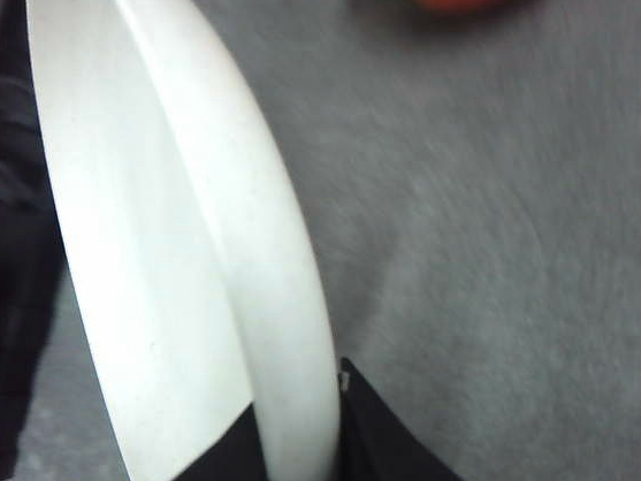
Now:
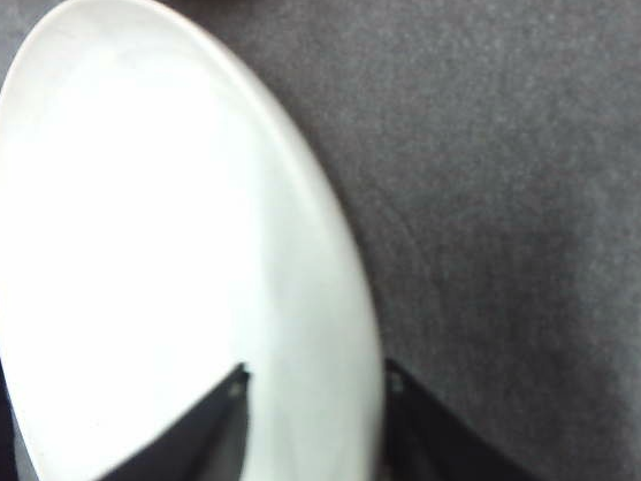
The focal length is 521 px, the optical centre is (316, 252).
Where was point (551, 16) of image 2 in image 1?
out of view
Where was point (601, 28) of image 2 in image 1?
out of view
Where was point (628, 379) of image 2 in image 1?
out of view
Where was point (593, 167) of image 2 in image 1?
out of view
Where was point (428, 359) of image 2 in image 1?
[524, 330]
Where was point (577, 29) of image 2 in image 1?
out of view
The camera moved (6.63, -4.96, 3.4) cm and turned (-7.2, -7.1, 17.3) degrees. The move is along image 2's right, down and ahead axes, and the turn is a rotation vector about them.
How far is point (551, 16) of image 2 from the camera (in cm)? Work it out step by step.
Match in image 1: out of view, so can't triangulate
Depth by eye: about 11.0 cm
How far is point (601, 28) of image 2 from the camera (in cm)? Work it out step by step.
Match in image 1: out of view, so can't triangulate
Depth by eye: about 10.5 cm
